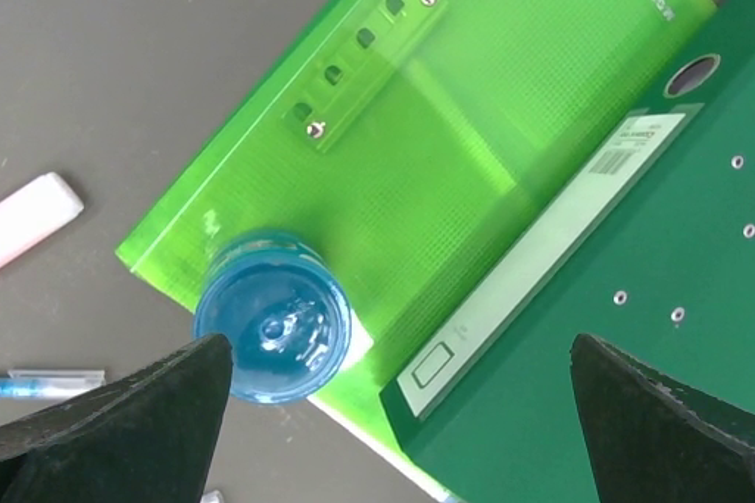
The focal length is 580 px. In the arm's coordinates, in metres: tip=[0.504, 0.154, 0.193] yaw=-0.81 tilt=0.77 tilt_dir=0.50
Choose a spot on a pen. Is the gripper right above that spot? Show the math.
Pen: at (22, 384)
Spot straight below the gripper: (347, 290)
Gap right in the image ≈ -0.152 m
Gap up in the image ≈ -0.055 m
Image right, in the arm's axes = (cos(yaw), sin(yaw)) = (cos(-0.81), sin(-0.81)) = (0.689, -0.724)
Image up, in the arm's axes = (-sin(yaw), cos(yaw)) = (0.724, 0.689)
Move = gap right * image right + gap up * image up = -0.152 * (0.689, -0.724) + (-0.055) * (0.724, 0.689) = (-0.145, 0.072) m
Goal = tip + move = (0.504, 0.154) + (-0.145, 0.072) = (0.359, 0.226) m
Length of the move = sqrt((-0.145)^2 + 0.072^2) = 0.162 m
Lined up (within 0.02 m)? 0.162 >= 0.02, so no
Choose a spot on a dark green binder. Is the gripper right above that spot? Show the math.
Dark green binder: at (732, 266)
Spot straight below the gripper: (347, 290)
Gap right in the image ≈ 0.182 m
Gap up in the image ≈ 0.007 m
Image right, in the arm's axes = (cos(yaw), sin(yaw)) = (cos(-0.81), sin(-0.81)) = (0.689, -0.724)
Image up, in the arm's axes = (-sin(yaw), cos(yaw)) = (0.724, 0.689)
Move = gap right * image right + gap up * image up = 0.182 * (0.689, -0.724) + 0.007 * (0.724, 0.689) = (0.130, -0.127) m
Goal = tip + move = (0.504, 0.154) + (0.130, -0.127) = (0.634, 0.027) m
Length of the move = sqrt(0.130^2 + (-0.127)^2) = 0.182 m
Lined up (within 0.02 m)? 0.182 >= 0.02, so no
